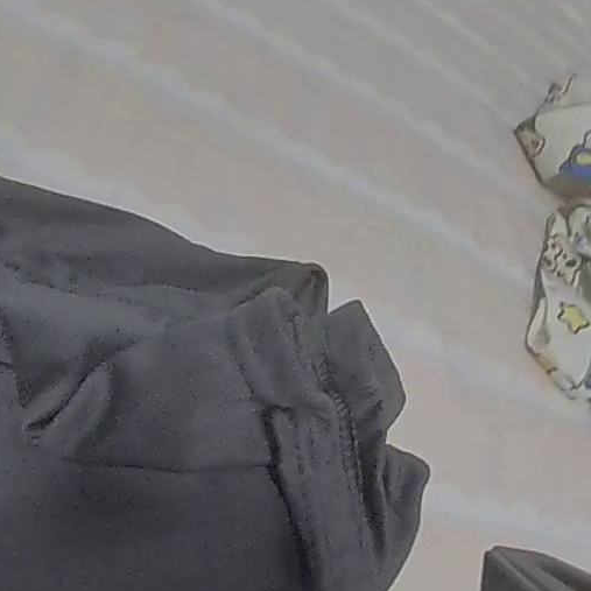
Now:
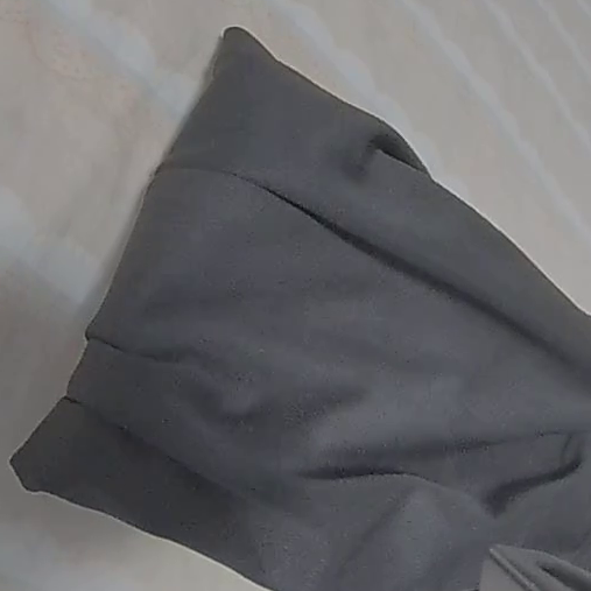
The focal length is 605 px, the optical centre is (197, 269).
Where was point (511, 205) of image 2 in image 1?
[168, 166]
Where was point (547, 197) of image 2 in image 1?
[247, 146]
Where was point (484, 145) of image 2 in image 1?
[109, 108]
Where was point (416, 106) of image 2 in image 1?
out of view
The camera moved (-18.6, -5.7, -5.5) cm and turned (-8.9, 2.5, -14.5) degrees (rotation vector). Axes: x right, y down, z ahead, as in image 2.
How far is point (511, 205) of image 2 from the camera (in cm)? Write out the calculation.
Same point in image 1: (168, 166)
Lens distortion: too large to triangulate
Depth by eye ≈ 32.1 cm
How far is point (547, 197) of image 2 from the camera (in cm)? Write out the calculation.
Same point in image 1: (247, 146)
Lens distortion: too large to triangulate
Depth by eye ≈ 34.7 cm
